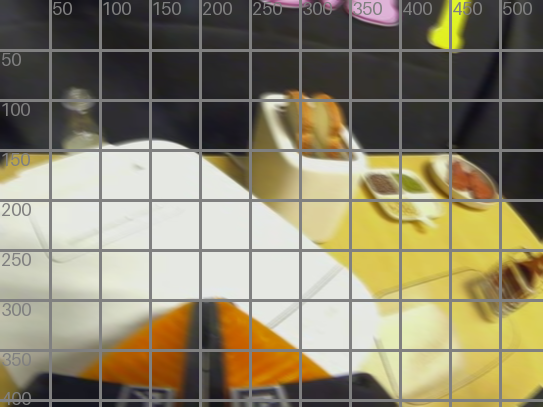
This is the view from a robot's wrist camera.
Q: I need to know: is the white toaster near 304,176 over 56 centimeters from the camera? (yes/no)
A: no
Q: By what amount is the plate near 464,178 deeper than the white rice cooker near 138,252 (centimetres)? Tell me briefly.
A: By about 51.6 centimeters.
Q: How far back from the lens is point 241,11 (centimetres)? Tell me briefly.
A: Around 47.1 centimeters.
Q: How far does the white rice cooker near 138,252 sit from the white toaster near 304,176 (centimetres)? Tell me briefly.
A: About 26.2 centimeters apart.
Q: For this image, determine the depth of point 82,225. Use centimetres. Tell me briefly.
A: Its depth is about 17.9 centimeters.
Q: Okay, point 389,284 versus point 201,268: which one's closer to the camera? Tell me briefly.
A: That would be point 201,268.
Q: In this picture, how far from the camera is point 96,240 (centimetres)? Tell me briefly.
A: Around 17.3 centimeters.
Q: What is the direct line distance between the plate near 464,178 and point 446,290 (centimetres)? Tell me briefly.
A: About 39.3 centimeters, straight-line.
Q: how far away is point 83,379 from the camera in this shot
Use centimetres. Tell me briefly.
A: Looks like 6.8 centimeters.
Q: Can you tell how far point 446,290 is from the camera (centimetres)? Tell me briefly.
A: Somewhere near 42.8 centimeters.
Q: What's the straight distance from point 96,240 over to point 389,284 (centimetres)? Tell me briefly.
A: They're about 38.1 centimeters apart.
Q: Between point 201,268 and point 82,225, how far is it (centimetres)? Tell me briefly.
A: Just about 8.3 centimeters.
